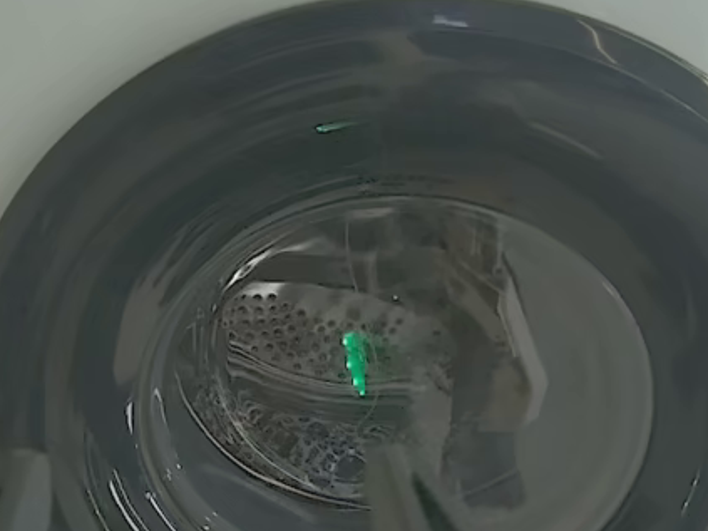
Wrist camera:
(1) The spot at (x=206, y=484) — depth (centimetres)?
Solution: About 53.8 cm
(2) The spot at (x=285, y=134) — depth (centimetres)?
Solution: About 40.0 cm
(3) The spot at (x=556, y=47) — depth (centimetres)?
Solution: About 38.7 cm
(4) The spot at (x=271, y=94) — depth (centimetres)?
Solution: About 38.4 cm
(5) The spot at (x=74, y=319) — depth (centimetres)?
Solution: About 42.1 cm
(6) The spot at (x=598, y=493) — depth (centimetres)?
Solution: About 50.5 cm
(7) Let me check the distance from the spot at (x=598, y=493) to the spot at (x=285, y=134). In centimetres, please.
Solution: About 28.3 cm
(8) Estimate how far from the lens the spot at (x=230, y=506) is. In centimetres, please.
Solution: About 54.4 cm
